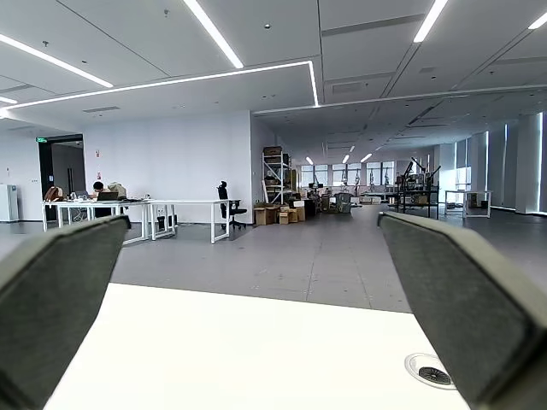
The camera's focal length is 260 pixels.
distance camera the point at <91, 241>
Roughly is fine. 0.07m
hey which is further back, the point at <331, 362> or the point at <531, 382> the point at <331, 362>
Along the viewing direction, how far away is the point at <414, 241>? Roughly is fine. 0.08m
Seen from the camera, which is farther off, the point at <418, 371> or the point at <59, 258>? the point at <418, 371>
